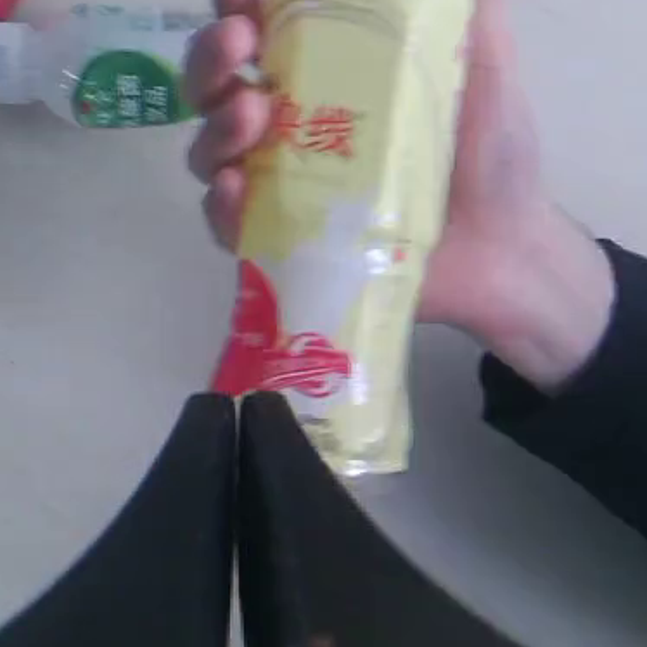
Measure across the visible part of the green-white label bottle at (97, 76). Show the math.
Real span ≈ 5.8 cm
Endpoints: (97, 6), (97, 127)
Span in the image = 127 − 6 = 121 px
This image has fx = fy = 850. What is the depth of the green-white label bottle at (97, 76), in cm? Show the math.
Distance = focal length × real span / span in the image = 850 × 5.8 / 121 = 40.7 cm
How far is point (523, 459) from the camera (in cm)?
43.8
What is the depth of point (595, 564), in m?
0.427
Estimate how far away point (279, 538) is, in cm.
8.0
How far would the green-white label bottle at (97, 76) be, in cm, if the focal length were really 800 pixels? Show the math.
Distance = focal length × real span / span in the image = 800 × 5.8 / 121 = 38.3 cm
